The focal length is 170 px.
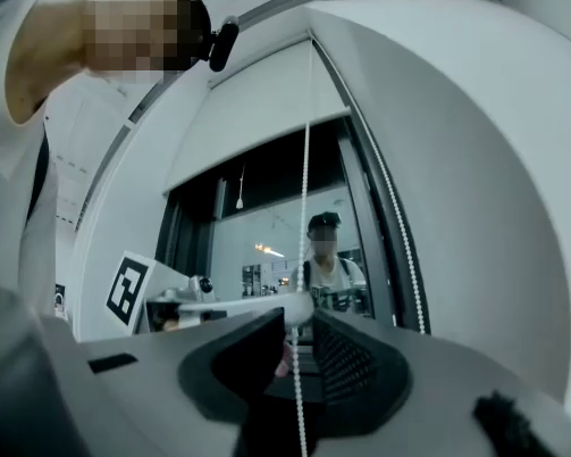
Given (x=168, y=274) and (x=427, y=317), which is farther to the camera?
(x=427, y=317)

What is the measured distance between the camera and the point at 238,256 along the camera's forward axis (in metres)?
0.695

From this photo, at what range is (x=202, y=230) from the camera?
0.745m

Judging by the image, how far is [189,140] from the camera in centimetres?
70.4

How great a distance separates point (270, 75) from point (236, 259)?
2.734 feet

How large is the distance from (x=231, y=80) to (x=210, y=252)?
1033 mm

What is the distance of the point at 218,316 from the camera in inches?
4.59

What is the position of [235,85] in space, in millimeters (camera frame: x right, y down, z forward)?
(-286, -770, 757)

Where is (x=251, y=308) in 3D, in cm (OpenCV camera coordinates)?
(-2.5, 5.7, 11.6)

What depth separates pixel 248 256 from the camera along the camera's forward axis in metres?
0.675

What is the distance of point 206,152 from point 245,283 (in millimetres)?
508

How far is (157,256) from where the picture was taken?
1.850ft

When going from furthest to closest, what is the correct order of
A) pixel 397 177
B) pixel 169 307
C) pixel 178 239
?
pixel 178 239, pixel 397 177, pixel 169 307

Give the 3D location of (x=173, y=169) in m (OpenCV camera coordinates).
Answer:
(-0.496, -0.252, 0.665)

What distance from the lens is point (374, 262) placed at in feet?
0.928

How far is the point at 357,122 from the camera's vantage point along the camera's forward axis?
353 millimetres

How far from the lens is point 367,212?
1.031 feet

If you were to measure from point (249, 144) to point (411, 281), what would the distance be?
0.499 m

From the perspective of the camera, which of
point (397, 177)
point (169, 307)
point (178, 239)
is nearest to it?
point (169, 307)

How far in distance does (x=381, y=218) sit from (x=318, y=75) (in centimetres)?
54.3

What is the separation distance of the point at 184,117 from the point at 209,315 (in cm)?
103.7

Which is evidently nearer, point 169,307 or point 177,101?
point 169,307

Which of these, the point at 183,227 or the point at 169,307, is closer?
the point at 169,307
